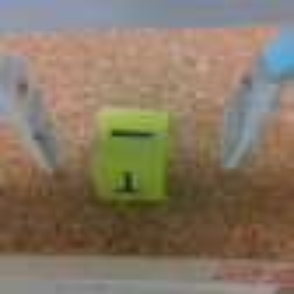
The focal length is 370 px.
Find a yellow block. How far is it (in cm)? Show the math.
Location: (127, 159)
Edge pixels: (92, 154), (166, 154)
Apparent span = 166 - 92 = 74 px
Actual span: about 3.0 cm
Distance from the camera = focal length * actual span / apparent span = 370 * 3.0 / 74 = 15.0 cm
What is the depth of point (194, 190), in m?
0.18
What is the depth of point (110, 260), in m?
0.17
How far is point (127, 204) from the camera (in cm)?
17.9
